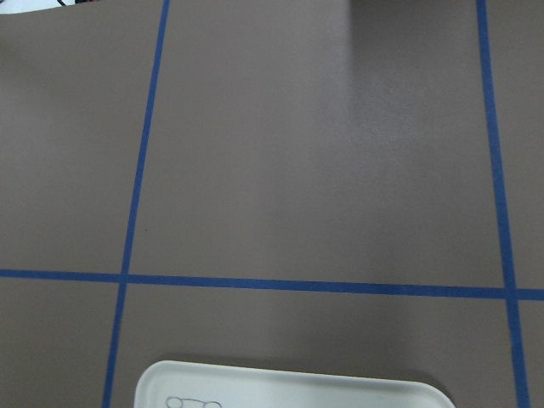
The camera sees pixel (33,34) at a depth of 62.2cm.
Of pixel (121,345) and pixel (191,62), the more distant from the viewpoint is pixel (191,62).
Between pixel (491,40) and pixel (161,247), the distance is 43.9cm.
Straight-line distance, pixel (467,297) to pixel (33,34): 71.5cm.
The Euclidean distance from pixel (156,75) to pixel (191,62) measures 5.2cm.
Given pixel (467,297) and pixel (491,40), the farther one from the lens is pixel (491,40).
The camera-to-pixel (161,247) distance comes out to 46.3cm.
